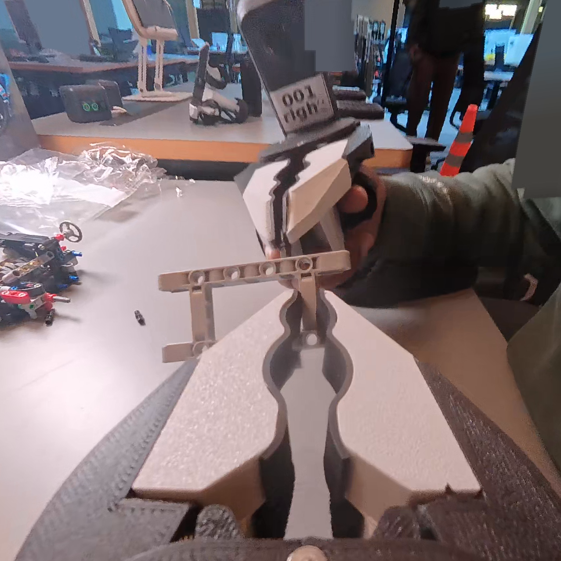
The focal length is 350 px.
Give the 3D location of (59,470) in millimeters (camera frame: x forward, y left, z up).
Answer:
(210, 130, -117)

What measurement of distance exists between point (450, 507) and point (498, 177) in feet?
1.355

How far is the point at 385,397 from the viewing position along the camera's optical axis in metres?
0.079

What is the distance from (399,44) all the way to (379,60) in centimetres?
63.1

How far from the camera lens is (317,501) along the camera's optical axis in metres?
0.184

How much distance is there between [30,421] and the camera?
0.243 m

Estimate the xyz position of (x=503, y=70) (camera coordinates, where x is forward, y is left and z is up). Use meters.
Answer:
(4.311, -2.674, 2.389)

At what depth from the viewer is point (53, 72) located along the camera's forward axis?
3.075 m

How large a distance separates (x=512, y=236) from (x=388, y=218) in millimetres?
150

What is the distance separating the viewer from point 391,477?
6.0 centimetres

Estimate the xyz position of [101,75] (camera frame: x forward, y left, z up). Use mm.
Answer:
(3217, 1369, 1558)

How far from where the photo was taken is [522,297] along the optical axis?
39.3 cm

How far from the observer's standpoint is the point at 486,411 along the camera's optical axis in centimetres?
23.2

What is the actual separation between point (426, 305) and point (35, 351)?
353 mm

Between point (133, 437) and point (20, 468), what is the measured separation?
0.203 metres

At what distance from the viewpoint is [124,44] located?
370.4 cm

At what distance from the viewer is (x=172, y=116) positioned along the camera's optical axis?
89.3 centimetres
